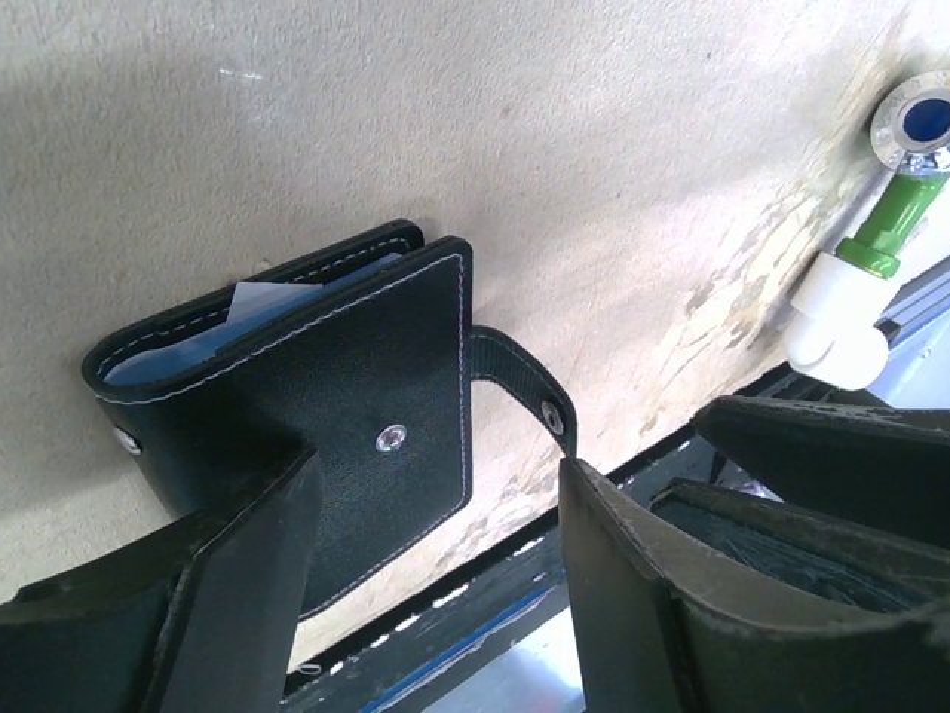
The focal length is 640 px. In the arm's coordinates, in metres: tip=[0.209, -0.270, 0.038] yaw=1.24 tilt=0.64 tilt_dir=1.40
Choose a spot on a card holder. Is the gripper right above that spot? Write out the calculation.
Card holder: pixel (345, 378)
Spot straight below the gripper: (397, 420)
Offset right in the picture ≈ -0.012 m
Offset up in the picture ≈ 0.022 m
Picture right, in the arm's axes = (cos(yaw), sin(yaw)) = (cos(1.24), sin(1.24)) = (0.325, 0.946)
Picture up, in the arm's axes = (-sin(yaw), cos(yaw)) = (-0.946, 0.325)
Move = offset right × picture right + offset up × picture up = -0.012 × (0.325, 0.946) + 0.022 × (-0.946, 0.325) = (-0.025, -0.004) m
Goal = tip + move = (0.209, -0.270) + (-0.025, -0.004) = (0.184, -0.274) m
Distance to move = √((-0.025)² + (-0.004)²) = 0.025 m
Lined up (within 0.02 m)? 0.025 ≥ 0.02, so no
